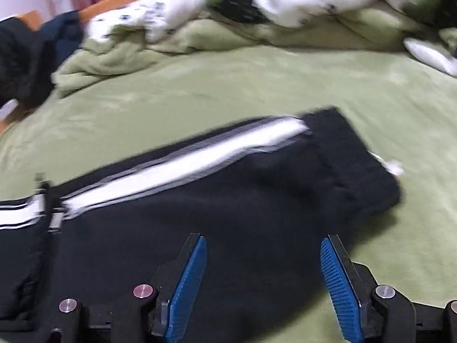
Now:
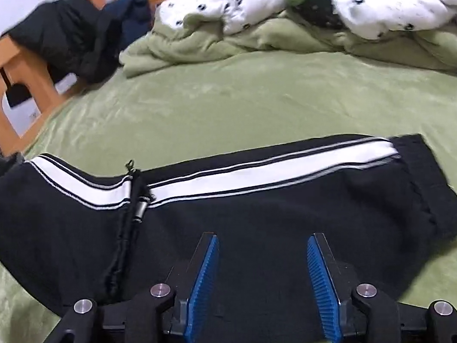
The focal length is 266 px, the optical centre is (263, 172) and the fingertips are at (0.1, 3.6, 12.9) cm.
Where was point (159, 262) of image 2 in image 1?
[75, 271]
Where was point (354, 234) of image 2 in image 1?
[262, 223]
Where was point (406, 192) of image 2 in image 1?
[318, 168]
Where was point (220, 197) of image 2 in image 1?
[130, 200]
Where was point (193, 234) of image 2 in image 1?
[102, 241]
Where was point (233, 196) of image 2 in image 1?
[141, 197]
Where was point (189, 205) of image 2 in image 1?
[102, 212]
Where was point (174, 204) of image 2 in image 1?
[89, 213]
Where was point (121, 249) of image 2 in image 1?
[38, 261]
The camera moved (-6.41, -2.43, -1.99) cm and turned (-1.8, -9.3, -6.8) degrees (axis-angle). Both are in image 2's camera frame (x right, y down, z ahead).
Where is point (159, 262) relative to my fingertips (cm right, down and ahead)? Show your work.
In image 1: (75, 271)
Lens distortion: too large to triangulate
Estimated depth ≈ 28.5 cm
Right of the camera ≈ -12.4 cm
Down from the camera ≈ 10.7 cm
Offset = (right, down, depth) − fingertips = (-12.4, 10.7, 28.5) − (0.1, 3.6, 12.9) = (-12.5, 7.1, 15.6) cm
Between the fingers? no
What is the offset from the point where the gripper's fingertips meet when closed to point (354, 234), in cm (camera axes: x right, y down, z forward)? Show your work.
In image 1: (262, 223)
Lens distortion: too large to triangulate
Estimated depth ≈ 26.7 cm
Right of the camera ≈ 9.8 cm
Down from the camera ≈ 6.5 cm
Offset = (right, down, depth) − fingertips = (9.8, 6.5, 26.7) − (0.1, 3.6, 12.9) = (9.7, 2.9, 13.8) cm
Between the fingers? no
